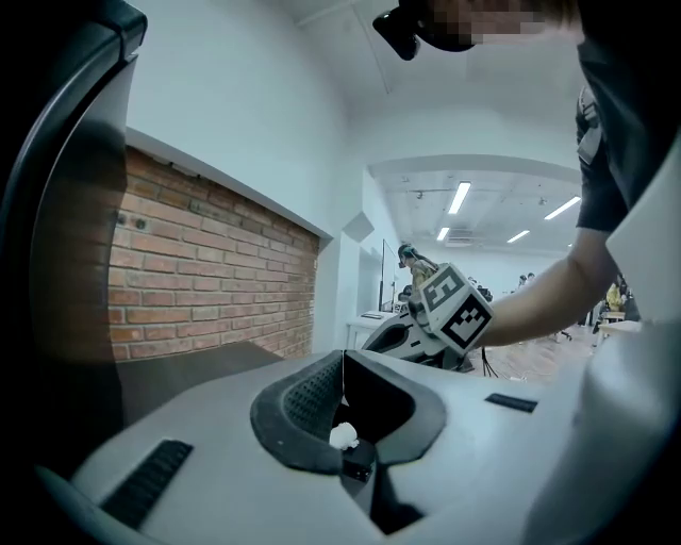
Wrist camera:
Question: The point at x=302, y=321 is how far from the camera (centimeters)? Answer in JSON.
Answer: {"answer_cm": 109.6}

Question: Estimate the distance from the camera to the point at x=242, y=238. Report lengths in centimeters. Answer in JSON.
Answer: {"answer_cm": 67.4}

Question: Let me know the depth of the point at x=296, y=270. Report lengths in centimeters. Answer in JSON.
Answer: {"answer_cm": 103.2}

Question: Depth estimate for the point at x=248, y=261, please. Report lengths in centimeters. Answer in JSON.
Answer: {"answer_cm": 71.0}

